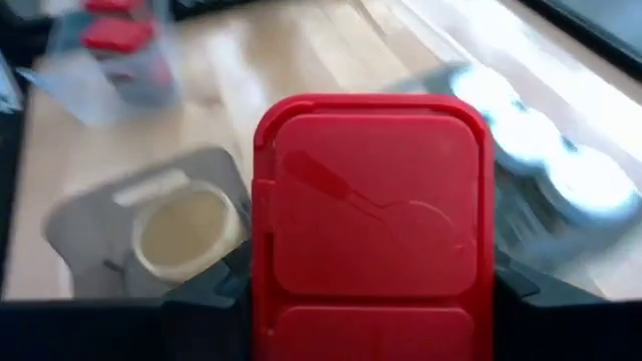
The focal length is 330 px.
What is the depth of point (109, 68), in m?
0.347
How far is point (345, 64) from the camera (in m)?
0.440
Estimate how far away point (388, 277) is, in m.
0.061
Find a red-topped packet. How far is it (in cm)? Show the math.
Location: (373, 186)
Opposite edges: (252, 227), (492, 227)
Span in the image = 492 - 252 = 240 px
True span ≈ 4.6 cm
Distance = focal length · true span / span in the image = 330 · 4.6 / 240 = 6.3 cm
